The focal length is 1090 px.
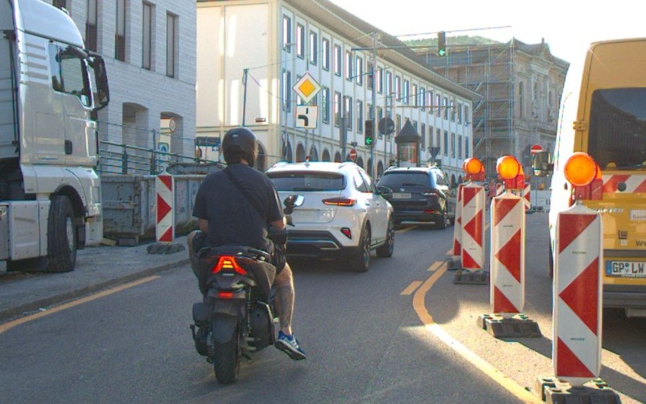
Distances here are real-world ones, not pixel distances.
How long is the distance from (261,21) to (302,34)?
500cm

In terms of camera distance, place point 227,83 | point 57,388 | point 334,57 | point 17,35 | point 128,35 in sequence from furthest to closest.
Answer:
point 334,57 > point 227,83 > point 128,35 > point 17,35 > point 57,388

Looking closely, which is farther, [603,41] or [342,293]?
[342,293]

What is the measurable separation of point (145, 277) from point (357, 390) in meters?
7.26

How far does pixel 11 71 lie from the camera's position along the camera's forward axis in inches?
531

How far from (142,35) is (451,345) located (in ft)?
114

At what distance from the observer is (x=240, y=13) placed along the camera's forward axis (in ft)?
197

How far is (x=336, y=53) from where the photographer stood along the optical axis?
7158 cm

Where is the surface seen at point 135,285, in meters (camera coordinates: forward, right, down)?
(13.31, -2.28, 0.96)

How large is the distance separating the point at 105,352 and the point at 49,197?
540cm

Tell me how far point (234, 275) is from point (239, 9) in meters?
53.8

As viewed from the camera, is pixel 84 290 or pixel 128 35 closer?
pixel 84 290

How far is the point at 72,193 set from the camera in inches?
583

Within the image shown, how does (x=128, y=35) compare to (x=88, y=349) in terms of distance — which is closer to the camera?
(x=88, y=349)

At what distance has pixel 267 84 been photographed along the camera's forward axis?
59453 millimetres

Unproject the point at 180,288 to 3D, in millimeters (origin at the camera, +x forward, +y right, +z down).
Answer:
(13031, -1697, 980)

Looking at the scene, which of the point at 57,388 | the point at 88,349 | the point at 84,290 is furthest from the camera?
the point at 84,290

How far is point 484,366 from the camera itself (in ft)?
26.9

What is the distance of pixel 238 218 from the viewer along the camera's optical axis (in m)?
7.81

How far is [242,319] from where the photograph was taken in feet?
24.0

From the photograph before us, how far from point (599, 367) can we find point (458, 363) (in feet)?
3.42

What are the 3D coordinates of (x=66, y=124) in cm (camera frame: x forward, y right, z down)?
(1429, -338, -98)

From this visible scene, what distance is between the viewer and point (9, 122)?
13506mm
